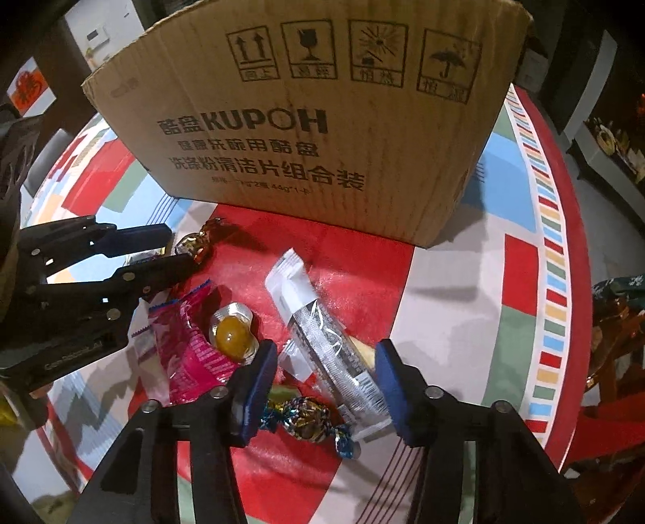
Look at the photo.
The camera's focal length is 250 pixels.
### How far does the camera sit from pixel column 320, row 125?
Approximately 8.6 cm.

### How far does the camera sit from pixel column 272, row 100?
Approximately 7.8 cm.

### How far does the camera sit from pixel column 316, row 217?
Approximately 16.1 cm.

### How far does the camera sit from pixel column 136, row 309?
Approximately 16.0 cm.

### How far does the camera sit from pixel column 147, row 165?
Approximately 14.5 cm.

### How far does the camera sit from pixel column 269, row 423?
Approximately 10.6 cm.

